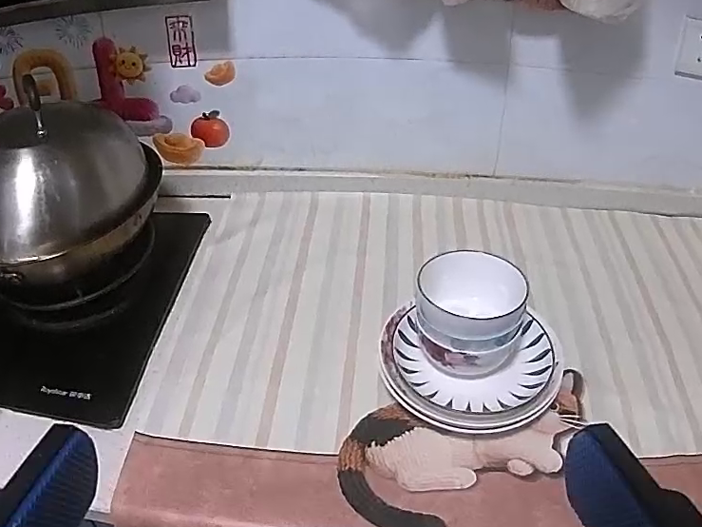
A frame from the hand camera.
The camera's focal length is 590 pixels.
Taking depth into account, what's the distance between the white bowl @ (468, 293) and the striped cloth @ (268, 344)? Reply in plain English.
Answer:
Around 24.3 cm, point to point.
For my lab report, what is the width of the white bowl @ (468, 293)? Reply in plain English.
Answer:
Close to 11.2 cm.
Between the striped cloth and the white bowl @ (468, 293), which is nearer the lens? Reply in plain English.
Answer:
Closer: the white bowl
